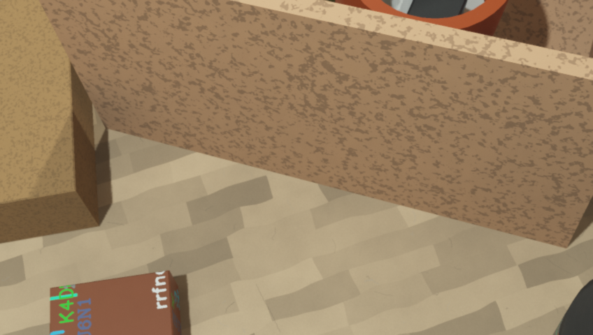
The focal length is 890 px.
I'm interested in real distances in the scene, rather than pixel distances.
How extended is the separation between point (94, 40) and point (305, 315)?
195 millimetres

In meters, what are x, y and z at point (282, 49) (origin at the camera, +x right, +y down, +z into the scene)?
(-0.007, -0.058, 0.435)

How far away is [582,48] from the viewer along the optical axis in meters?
0.584

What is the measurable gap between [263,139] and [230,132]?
0.022 meters

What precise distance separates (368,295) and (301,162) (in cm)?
8.9

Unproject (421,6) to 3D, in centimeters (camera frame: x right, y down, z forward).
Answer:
(6.6, -8.5, 47.1)

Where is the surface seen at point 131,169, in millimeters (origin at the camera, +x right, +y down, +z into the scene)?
(-105, 2, 570)

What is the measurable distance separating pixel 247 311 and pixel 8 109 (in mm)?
189

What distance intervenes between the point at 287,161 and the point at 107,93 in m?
0.117

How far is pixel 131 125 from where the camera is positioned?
569 millimetres

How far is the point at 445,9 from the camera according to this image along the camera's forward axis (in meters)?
0.470

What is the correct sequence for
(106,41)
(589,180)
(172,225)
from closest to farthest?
1. (589,180)
2. (106,41)
3. (172,225)

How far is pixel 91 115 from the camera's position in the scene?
23.15 inches

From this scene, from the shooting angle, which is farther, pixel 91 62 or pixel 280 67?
pixel 91 62

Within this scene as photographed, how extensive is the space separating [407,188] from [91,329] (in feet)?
0.643

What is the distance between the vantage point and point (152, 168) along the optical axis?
1.869 feet

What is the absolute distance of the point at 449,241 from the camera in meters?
0.531

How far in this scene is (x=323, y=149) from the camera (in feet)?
1.684

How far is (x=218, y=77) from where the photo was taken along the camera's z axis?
479 millimetres

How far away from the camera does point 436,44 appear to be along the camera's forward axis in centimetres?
39.3

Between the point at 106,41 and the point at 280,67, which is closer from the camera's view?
the point at 280,67

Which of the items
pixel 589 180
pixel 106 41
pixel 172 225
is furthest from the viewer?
pixel 172 225

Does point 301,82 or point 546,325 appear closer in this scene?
point 301,82
